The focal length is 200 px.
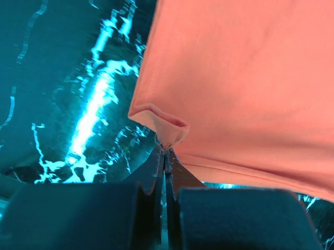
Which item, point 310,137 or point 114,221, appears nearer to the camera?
point 114,221

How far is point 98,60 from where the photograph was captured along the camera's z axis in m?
0.198

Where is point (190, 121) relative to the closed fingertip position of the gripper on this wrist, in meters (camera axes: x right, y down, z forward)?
(0.026, -0.025, 0.064)

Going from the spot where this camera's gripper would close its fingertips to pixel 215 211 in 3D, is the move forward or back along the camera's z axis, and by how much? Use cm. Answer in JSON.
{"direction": "back", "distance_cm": 11.8}

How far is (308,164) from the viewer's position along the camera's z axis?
9.02 inches

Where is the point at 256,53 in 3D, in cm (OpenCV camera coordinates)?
(8.9, -7.4, 20.2)

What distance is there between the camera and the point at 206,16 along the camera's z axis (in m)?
0.194

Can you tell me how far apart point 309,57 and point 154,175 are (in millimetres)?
207

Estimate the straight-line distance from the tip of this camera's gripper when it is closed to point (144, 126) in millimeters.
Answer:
71

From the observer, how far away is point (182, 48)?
7.93 inches

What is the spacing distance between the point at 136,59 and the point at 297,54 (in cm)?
16.2

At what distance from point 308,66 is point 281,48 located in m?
0.034

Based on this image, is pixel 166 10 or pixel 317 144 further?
pixel 317 144

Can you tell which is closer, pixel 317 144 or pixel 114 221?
pixel 114 221

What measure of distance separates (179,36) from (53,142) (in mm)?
165

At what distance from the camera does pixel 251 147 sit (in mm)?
226

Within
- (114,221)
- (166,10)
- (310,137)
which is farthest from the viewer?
(310,137)

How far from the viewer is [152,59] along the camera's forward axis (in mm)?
203

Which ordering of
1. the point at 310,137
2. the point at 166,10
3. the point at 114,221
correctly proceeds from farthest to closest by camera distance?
1. the point at 310,137
2. the point at 166,10
3. the point at 114,221

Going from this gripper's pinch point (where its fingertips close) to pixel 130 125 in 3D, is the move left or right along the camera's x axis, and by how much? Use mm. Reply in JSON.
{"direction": "left", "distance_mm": 37}

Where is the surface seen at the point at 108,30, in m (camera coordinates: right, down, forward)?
(-0.057, -0.093, 0.195)

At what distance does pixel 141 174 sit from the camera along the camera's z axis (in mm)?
92

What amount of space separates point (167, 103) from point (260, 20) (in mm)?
121

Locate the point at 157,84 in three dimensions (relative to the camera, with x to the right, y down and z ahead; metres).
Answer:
(-0.010, -0.043, 0.206)

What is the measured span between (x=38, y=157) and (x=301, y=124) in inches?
11.00

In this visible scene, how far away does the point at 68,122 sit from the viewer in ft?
0.672

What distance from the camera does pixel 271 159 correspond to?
22.9 centimetres
